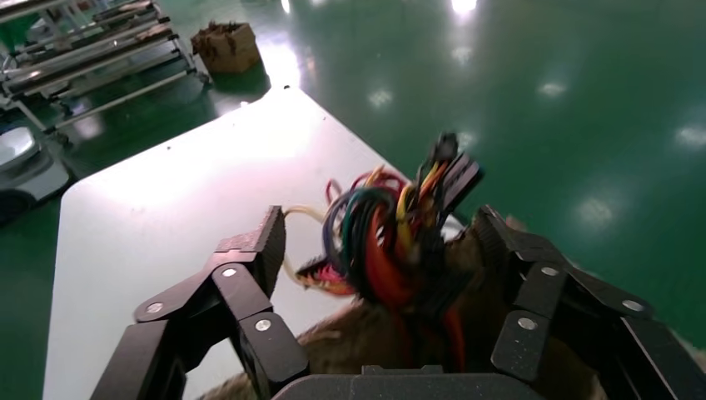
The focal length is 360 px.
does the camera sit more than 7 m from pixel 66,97 no
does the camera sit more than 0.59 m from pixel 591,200 yes
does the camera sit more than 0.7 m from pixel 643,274 yes
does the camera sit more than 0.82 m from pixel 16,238 yes
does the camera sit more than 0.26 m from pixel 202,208 yes
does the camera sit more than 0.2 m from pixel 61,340 yes
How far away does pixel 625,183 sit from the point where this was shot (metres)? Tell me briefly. 1.35 m.
